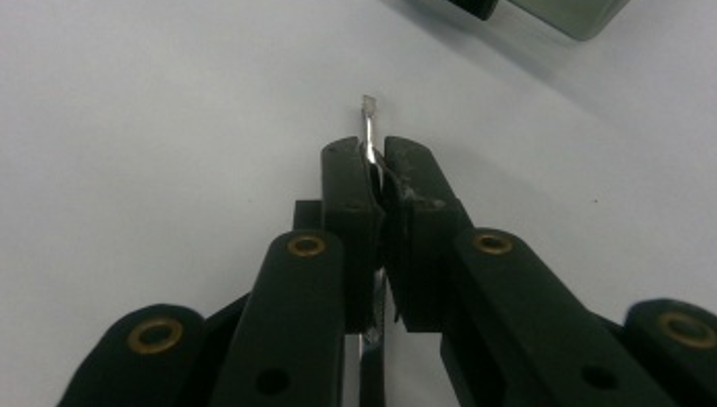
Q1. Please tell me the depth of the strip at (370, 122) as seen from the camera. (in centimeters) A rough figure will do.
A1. 11 cm

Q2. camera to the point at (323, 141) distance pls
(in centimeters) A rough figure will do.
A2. 12 cm

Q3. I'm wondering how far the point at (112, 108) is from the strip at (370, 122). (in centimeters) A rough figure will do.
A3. 7 cm

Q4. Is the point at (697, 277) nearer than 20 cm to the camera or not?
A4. yes

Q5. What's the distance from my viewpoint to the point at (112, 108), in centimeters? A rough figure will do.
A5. 12 cm

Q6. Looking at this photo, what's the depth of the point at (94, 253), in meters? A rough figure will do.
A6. 0.11 m

